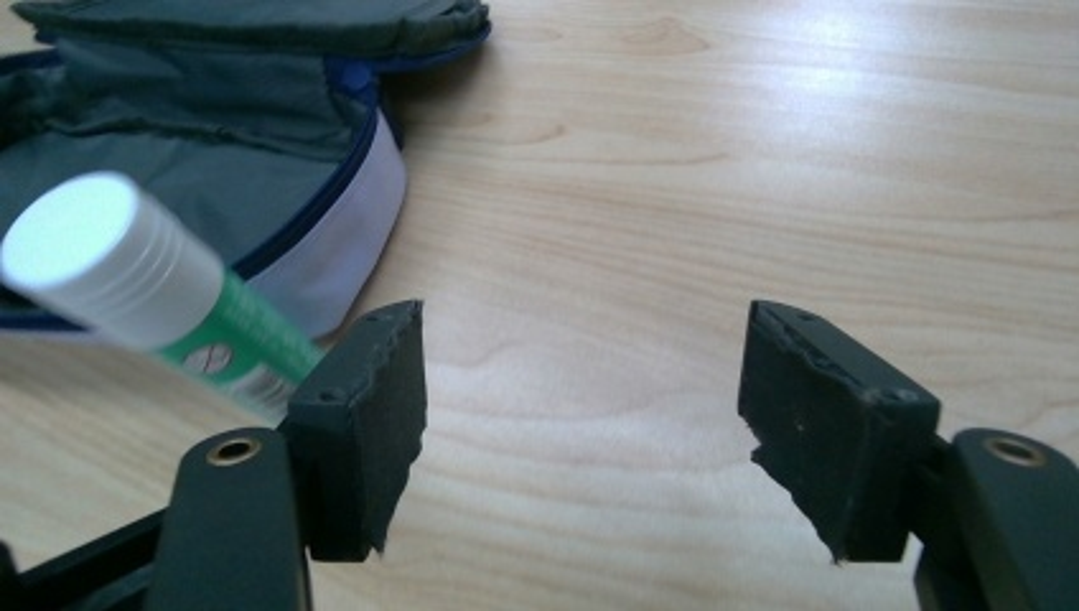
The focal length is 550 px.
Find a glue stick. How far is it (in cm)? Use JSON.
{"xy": [103, 258], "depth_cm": 9.5}
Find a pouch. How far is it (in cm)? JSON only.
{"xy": [212, 95], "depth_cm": 23.6}
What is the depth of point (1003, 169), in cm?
18.8
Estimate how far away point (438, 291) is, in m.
0.197
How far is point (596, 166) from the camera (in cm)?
21.4
